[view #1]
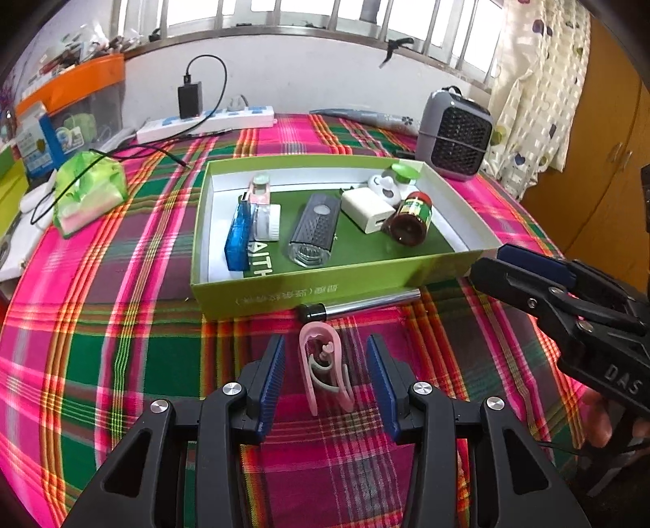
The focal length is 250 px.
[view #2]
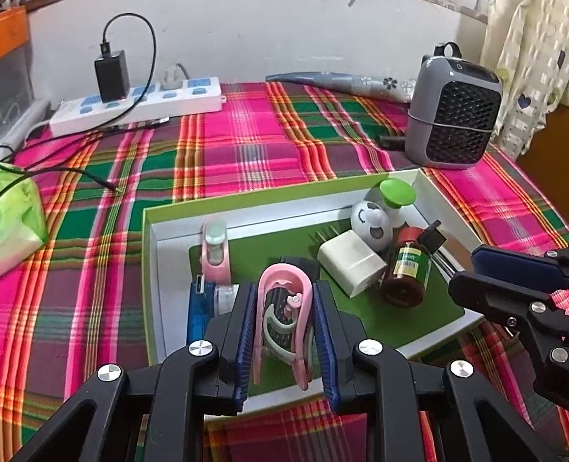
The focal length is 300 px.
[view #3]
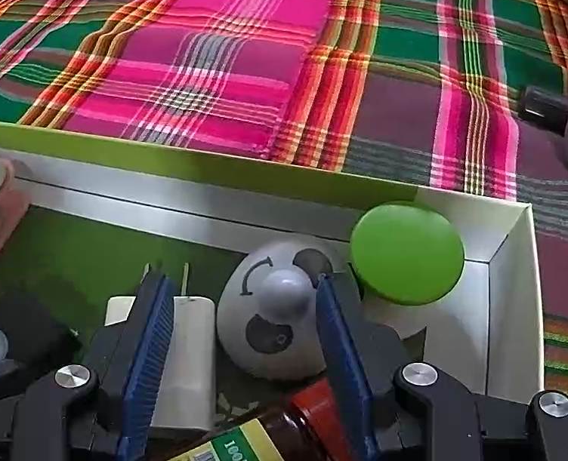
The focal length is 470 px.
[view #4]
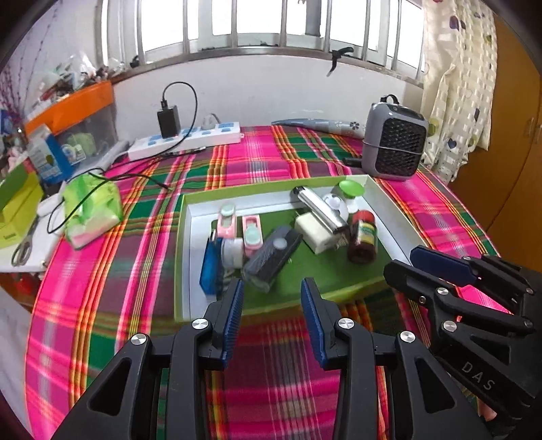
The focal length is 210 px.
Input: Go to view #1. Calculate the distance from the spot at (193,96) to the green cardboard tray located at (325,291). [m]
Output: about 0.412 metres
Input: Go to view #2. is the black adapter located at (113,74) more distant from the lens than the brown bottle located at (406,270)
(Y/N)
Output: Y
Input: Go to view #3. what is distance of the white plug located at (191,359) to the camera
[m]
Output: about 0.119 metres
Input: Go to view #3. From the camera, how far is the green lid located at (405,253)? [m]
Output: about 0.124 metres
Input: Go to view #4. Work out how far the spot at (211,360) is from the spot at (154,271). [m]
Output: about 0.157 metres
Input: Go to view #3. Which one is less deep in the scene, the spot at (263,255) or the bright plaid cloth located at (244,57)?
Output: the spot at (263,255)
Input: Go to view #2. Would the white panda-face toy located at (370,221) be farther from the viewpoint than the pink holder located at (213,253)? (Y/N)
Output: Y
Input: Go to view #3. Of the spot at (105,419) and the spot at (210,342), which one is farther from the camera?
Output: the spot at (210,342)
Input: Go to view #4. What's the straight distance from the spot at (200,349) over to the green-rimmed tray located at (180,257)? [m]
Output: about 0.115 metres
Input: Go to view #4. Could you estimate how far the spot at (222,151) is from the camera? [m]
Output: about 0.368 metres
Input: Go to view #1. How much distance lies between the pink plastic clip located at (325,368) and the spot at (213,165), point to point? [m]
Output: about 0.196 metres
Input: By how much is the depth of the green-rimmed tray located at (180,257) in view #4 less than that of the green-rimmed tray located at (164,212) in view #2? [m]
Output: 0.035 metres
